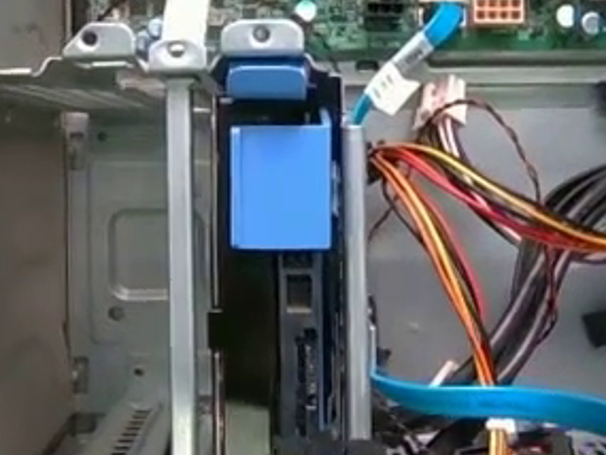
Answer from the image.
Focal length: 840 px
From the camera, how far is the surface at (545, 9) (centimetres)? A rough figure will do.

Around 31 centimetres.

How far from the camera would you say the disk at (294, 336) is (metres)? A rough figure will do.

The disk at (294, 336) sits about 0.18 metres away.

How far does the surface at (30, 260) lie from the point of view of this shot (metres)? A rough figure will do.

The surface at (30, 260) sits about 0.28 metres away.

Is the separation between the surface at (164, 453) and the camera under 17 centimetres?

No.

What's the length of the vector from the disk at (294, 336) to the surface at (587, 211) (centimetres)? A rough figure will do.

Around 14 centimetres, point to point.

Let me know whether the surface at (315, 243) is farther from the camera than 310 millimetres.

No.

